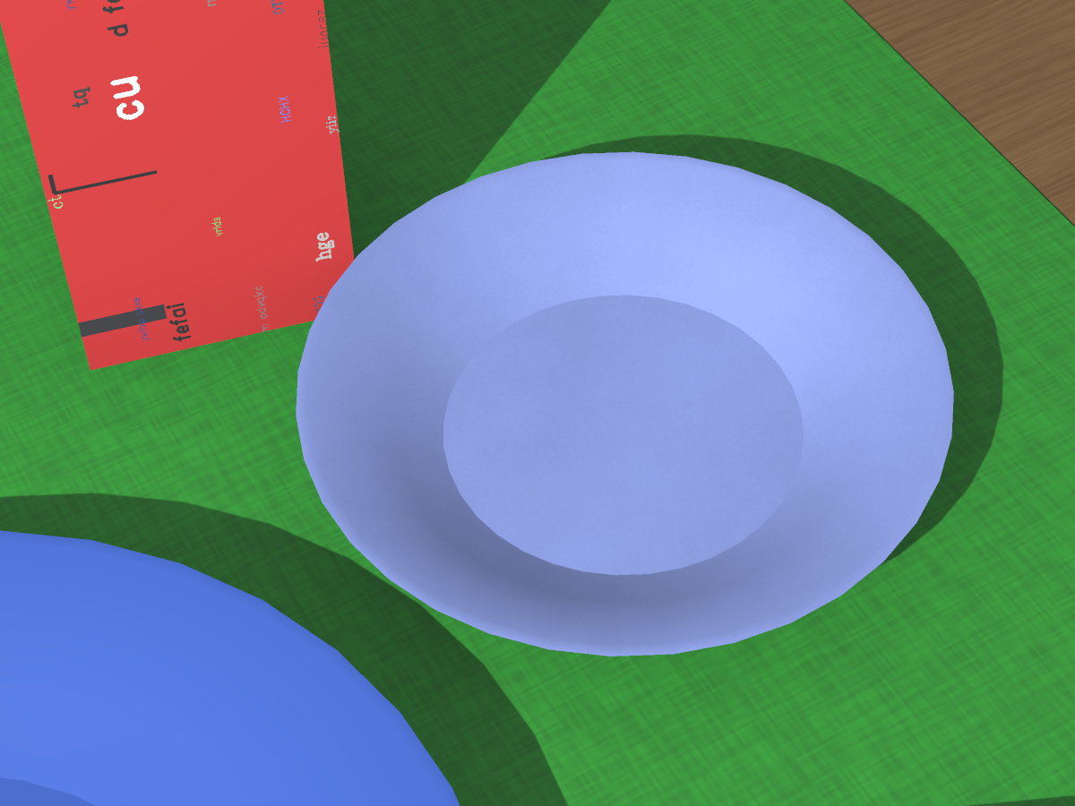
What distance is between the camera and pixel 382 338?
0.597 meters

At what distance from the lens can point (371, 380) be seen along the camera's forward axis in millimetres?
589

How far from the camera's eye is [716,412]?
59.3cm

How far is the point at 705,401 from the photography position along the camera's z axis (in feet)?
1.953

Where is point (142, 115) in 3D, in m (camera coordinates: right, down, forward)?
(-0.092, -0.067, 0.551)

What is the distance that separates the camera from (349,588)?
22.27 inches

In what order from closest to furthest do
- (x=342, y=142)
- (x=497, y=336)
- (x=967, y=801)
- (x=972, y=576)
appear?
(x=967, y=801)
(x=972, y=576)
(x=497, y=336)
(x=342, y=142)

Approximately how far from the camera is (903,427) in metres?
0.572

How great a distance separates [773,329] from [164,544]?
6.48 inches

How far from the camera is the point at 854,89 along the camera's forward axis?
0.673 m

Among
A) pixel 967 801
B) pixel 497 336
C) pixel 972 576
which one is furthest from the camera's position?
pixel 497 336

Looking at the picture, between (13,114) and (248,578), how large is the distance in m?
0.183

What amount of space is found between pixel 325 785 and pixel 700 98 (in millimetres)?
251

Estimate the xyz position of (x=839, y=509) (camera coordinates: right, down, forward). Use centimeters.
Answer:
(7.2, 2.5, 56.3)

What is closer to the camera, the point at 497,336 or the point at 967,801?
the point at 967,801

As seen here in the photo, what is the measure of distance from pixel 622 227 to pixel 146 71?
0.466 feet

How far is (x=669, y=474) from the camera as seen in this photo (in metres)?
0.581

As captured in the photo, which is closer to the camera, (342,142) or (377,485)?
(377,485)

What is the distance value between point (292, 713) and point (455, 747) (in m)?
0.040

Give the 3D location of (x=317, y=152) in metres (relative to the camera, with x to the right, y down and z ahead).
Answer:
(-0.054, -0.061, 0.575)

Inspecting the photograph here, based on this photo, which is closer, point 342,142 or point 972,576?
point 972,576

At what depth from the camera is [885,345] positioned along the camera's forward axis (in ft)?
1.934

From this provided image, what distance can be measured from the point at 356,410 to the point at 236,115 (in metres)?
0.078
